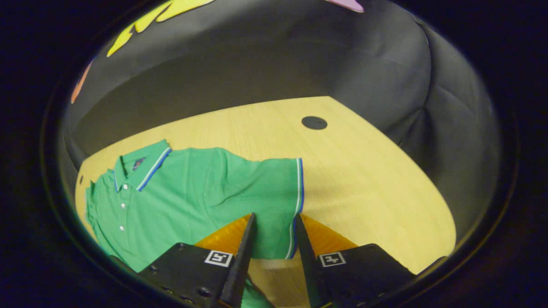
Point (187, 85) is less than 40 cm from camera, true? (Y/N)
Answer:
Y
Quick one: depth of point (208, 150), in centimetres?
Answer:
22.5 cm
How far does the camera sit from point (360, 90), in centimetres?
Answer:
34.2 cm
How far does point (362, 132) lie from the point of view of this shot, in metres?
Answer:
0.267 m
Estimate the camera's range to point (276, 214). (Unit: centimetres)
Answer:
14.4 cm
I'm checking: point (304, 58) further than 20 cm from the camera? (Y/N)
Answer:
Y
